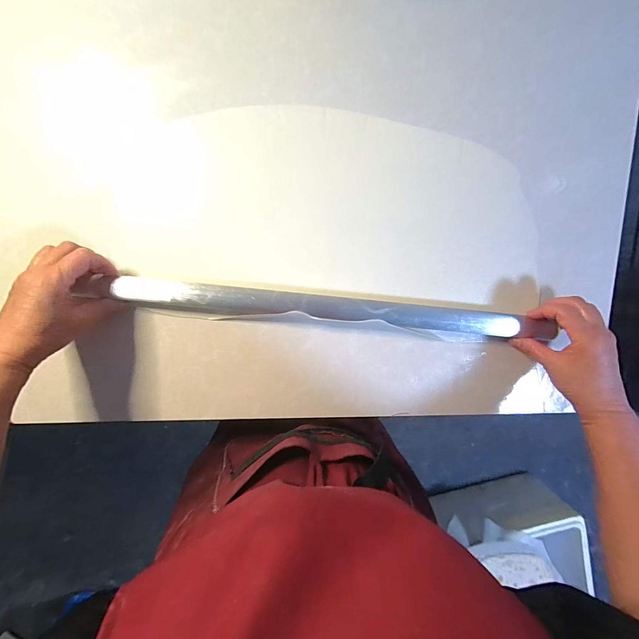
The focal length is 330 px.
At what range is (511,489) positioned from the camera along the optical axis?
144.0 cm

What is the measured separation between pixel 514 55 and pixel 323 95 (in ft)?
0.78

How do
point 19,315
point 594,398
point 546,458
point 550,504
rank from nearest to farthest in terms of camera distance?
point 19,315 → point 594,398 → point 550,504 → point 546,458

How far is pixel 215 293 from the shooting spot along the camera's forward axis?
38.7 cm

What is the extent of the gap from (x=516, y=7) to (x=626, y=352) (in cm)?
63.6

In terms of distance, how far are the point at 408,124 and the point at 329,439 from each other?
1.304ft

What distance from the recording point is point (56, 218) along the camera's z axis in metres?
0.39

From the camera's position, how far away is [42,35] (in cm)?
35.9

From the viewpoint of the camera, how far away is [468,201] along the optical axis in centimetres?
42.2

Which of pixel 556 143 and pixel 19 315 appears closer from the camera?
pixel 19 315

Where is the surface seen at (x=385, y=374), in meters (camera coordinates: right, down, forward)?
(0.090, 0.075, 0.447)

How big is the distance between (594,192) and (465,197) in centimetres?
17.2

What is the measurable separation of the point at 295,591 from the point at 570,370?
378mm

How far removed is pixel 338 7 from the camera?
37.5cm

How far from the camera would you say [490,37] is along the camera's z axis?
39.2cm

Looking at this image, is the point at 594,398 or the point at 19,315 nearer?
the point at 19,315

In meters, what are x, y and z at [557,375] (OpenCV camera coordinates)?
(0.289, 0.067, 0.397)

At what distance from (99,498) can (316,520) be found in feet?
5.65

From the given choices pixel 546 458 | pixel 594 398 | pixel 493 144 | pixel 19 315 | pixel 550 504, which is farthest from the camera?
pixel 546 458

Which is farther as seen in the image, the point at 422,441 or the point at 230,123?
the point at 422,441

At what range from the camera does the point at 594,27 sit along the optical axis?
0.40m

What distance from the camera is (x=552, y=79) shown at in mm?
398

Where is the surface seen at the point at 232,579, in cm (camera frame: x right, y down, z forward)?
(-5.1, 15.3, 19.2)
